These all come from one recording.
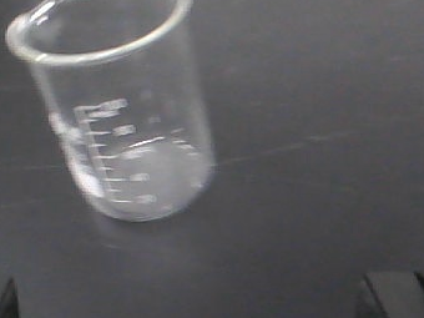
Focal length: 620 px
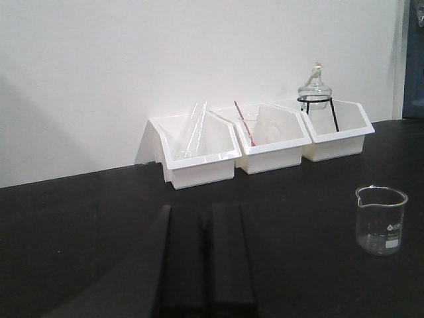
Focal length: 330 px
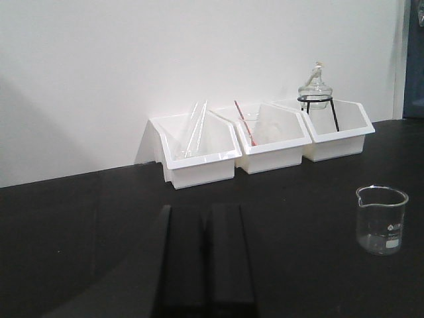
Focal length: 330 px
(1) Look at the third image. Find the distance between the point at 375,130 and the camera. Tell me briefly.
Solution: Around 92.2 cm.
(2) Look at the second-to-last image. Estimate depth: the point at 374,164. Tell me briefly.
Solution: Depth: 69.6 cm.
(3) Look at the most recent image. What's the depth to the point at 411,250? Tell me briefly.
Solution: 40.8 cm, roughly.
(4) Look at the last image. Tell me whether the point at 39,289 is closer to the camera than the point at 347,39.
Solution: yes
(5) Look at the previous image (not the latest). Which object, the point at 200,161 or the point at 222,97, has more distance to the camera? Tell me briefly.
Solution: The point at 222,97 is further away.
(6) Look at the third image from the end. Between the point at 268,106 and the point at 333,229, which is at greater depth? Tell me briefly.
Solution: Farther: the point at 268,106
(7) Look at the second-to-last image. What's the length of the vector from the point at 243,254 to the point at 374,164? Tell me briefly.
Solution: 70.2 cm
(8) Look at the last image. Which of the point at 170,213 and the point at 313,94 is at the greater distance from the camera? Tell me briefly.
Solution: The point at 313,94, it's more distant.
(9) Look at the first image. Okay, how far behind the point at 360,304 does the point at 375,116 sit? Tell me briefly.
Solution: About 15.1 cm.
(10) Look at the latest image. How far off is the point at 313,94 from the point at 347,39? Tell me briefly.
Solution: Roughly 28.0 cm.
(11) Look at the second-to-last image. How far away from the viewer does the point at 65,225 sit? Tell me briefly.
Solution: 55.3 cm.
